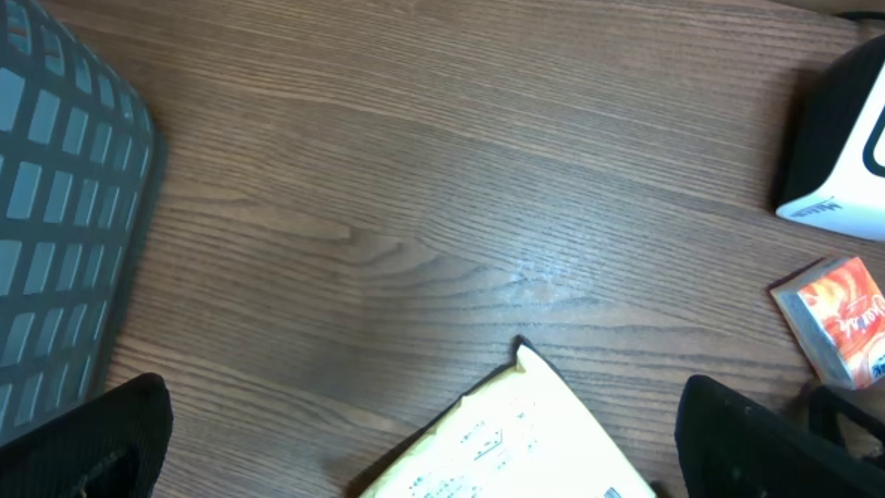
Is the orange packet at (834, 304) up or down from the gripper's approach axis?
down

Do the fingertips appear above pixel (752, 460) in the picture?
yes

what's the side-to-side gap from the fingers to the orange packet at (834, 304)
11.0 in right

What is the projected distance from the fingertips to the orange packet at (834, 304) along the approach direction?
roughly 7.7 in

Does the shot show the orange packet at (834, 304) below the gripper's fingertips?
no

